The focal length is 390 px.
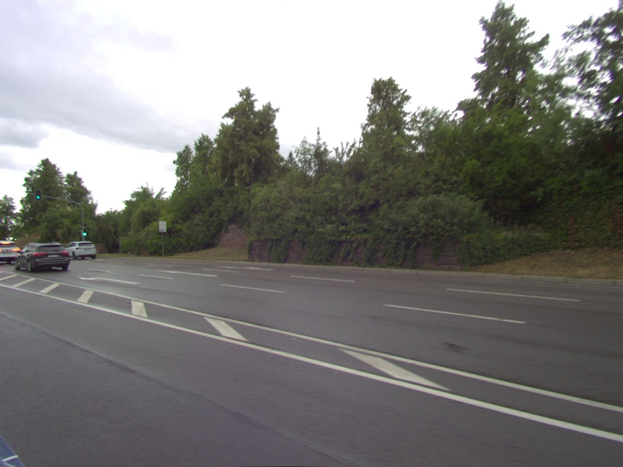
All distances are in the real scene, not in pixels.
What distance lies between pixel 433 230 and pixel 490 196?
99.0 inches

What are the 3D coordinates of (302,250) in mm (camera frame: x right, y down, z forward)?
(-481, 818, 19967)

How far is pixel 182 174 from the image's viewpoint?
203 ft

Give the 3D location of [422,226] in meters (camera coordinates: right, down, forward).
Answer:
(4.34, -0.27, 15.64)

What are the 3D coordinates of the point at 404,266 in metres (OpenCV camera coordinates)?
(3.79, 1.31, 16.19)

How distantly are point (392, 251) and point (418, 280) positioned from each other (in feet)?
7.46

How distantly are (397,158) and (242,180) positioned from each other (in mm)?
13514

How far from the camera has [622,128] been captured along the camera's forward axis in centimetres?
1277

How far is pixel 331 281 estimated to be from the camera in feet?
46.0

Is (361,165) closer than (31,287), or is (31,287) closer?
(31,287)

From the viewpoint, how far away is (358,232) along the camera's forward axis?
18.1m

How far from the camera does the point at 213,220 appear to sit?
31304 millimetres

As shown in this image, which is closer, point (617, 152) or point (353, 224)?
point (617, 152)

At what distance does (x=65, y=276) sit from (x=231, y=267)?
8332 mm

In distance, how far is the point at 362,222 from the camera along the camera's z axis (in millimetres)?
18697

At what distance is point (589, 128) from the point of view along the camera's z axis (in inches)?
524

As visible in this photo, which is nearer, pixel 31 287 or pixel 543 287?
pixel 543 287

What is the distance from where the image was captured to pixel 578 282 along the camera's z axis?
39.2 ft

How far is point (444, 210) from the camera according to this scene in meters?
15.5

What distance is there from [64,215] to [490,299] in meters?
65.1

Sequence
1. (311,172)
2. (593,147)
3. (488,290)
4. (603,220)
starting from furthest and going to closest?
(311,172) > (593,147) > (603,220) > (488,290)

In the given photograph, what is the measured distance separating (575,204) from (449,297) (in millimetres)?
7814

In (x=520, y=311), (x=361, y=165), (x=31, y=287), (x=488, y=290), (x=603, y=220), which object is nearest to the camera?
(x=520, y=311)
